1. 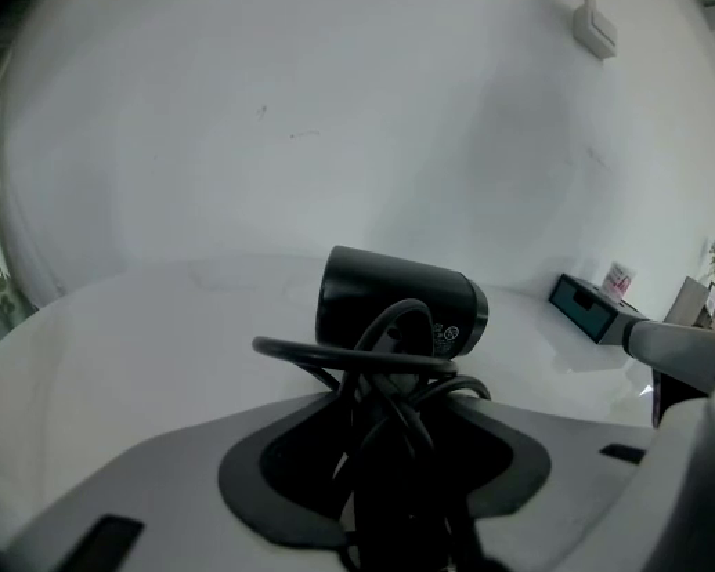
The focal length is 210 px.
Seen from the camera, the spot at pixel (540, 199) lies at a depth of 26.5 centimetres.
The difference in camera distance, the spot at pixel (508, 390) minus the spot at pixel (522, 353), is -4.6 centimetres.
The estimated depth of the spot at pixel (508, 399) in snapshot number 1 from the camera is 14.2 centimetres.
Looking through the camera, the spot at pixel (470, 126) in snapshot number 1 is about 23.5 centimetres away.
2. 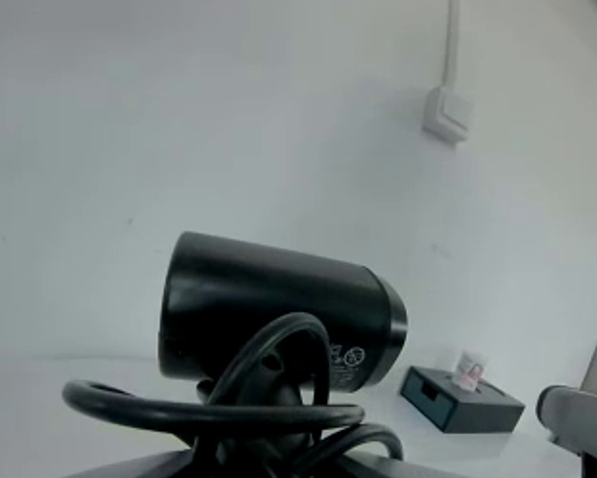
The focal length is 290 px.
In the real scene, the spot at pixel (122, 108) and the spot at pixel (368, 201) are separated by 44.9 centimetres, point to point.
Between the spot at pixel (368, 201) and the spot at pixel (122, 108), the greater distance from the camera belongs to the spot at pixel (368, 201).
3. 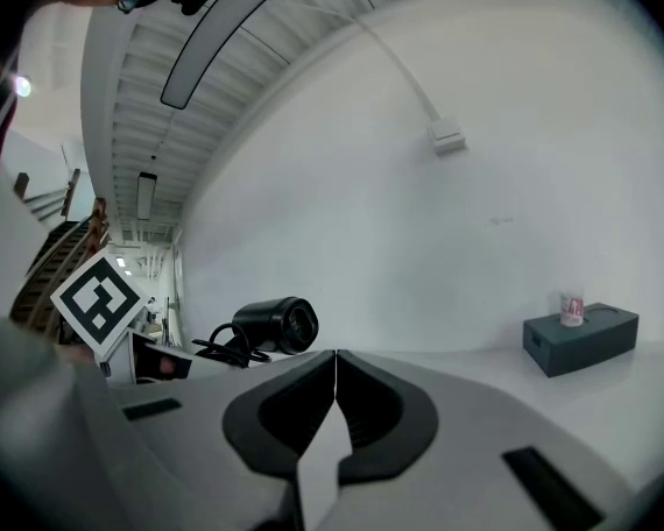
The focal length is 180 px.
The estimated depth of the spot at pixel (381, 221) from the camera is 50.0 centimetres.
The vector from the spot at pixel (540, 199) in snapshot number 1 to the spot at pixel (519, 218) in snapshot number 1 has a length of 5.4 centimetres.
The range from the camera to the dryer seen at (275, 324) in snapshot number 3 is 18.2 centimetres.
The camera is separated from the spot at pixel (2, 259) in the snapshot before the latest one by 36.5 centimetres.
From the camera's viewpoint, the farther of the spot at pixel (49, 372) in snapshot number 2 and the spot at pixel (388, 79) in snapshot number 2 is the spot at pixel (388, 79) in snapshot number 2.
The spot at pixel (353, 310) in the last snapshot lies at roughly 55.5 centimetres from the camera.
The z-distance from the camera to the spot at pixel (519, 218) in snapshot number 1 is 28.6 centimetres.
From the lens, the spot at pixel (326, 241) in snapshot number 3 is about 61.1 centimetres away.
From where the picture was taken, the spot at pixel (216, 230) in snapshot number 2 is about 47.0 centimetres away.
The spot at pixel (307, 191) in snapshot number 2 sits 50.9 centimetres from the camera.
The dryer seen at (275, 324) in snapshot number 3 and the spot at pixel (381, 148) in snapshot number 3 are 57.9 centimetres apart.
